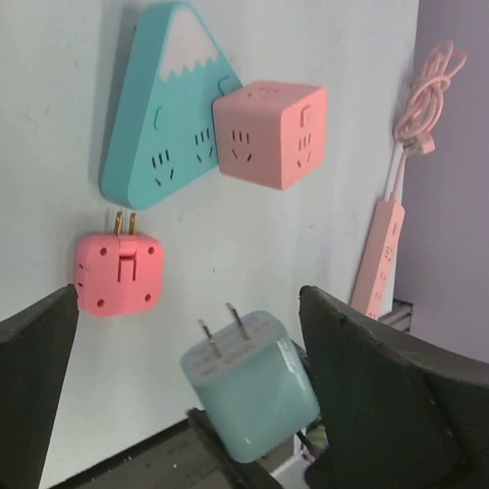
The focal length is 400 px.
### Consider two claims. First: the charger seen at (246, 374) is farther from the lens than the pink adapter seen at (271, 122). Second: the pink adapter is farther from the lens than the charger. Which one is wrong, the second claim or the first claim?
the first claim

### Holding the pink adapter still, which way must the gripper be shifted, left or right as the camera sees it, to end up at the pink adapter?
right

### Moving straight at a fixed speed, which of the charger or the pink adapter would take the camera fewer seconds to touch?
the charger

